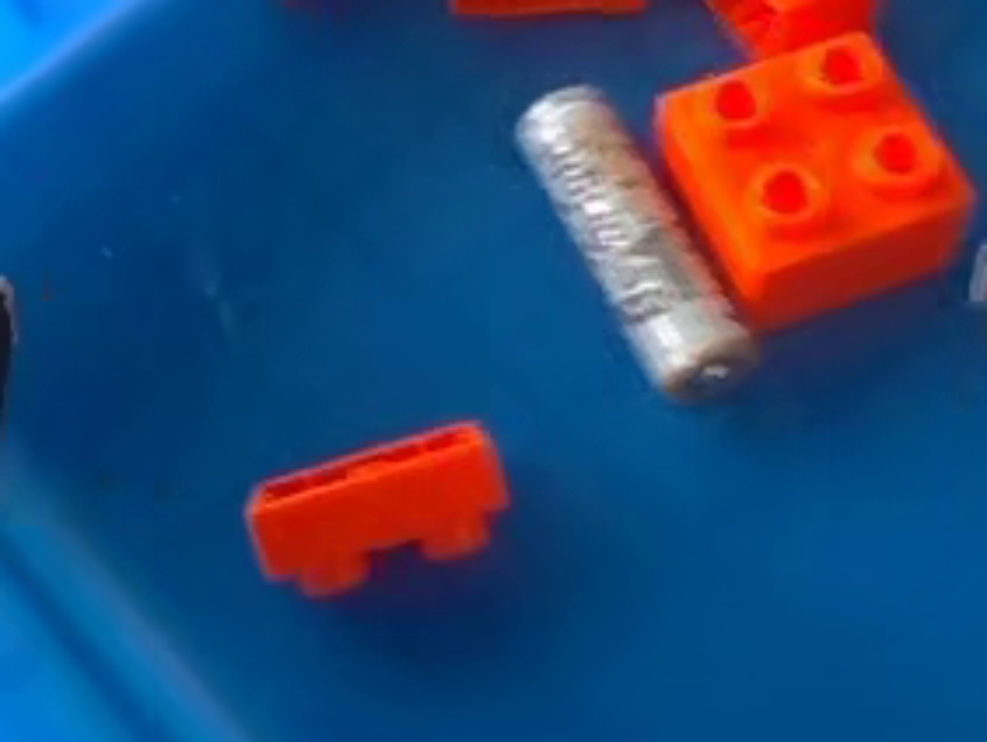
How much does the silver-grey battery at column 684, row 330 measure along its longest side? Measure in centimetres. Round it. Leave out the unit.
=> 5
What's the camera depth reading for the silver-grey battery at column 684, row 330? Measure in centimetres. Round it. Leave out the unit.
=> 18
